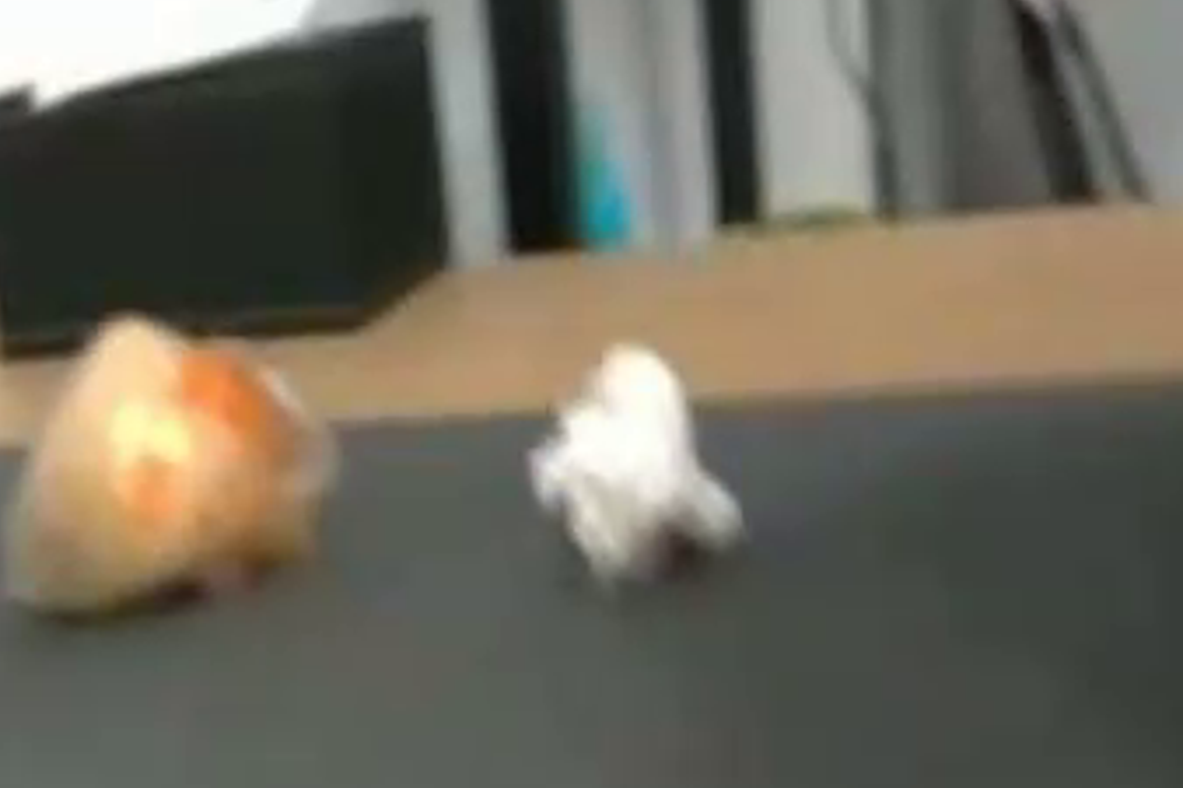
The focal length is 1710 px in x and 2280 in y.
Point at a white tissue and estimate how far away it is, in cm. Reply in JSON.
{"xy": [624, 481], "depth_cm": 45.2}
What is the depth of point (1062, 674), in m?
0.376
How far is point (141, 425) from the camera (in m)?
0.483
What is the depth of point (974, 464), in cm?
49.3
